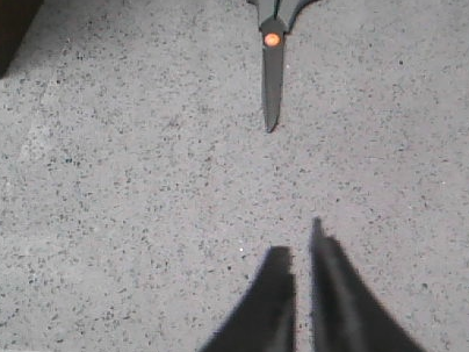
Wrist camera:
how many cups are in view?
There are no cups in view.
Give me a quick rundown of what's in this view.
A pair of dark scissors with an orange pivot lies on a light grey speckled surface, cut off by the top edge of the frame. A dark brown object pokes into the top left corner. The blurry dark tips of the gripper show at the bottom, and the rest of the surface looks clear.
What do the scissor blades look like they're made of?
They look like dark metal.
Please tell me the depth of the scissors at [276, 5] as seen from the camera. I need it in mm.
432
